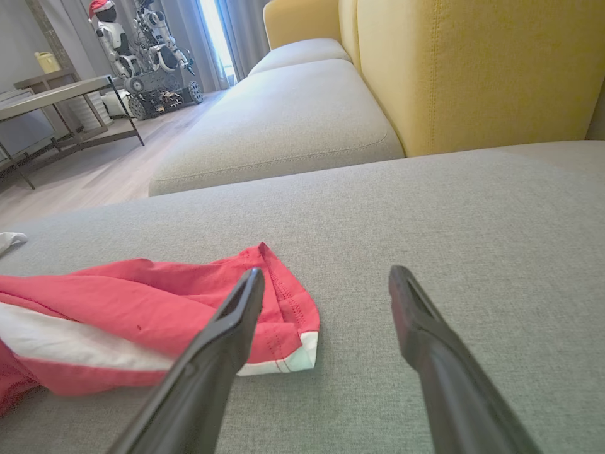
Q: Can you tell how far point x=150, y=145 is from the camera, in inches? Answer in JSON.
A: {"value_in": 89.8}
Q: Can you tell how far point x=340, y=342 is from the camera, in inches? Answer in JSON.
A: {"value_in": 8.0}
Q: Can you tell how far point x=138, y=38 is from the camera, in inches? Answer in JSON.
A: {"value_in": 124.6}
Q: Can you tell how far point x=386, y=201 is from the camera, in inches? Answer in JSON.
A: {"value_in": 13.0}
Q: Can you tell how far point x=526, y=101 is from the camera, in inches? Answer in JSON.
A: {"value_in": 19.6}
